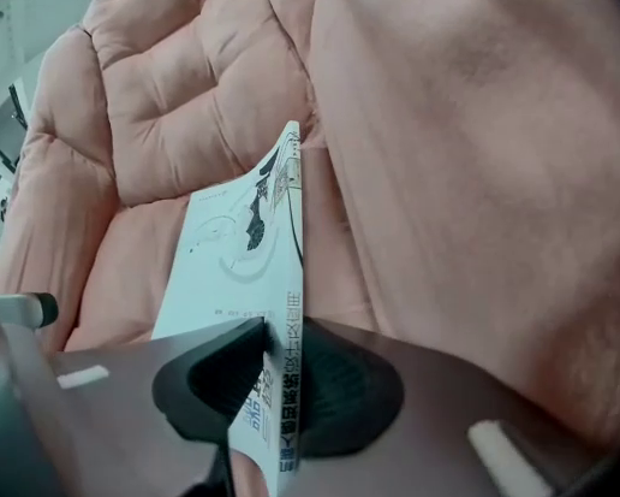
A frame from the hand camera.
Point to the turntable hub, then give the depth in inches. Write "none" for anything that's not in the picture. none
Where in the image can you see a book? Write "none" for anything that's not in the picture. (x=245, y=242)
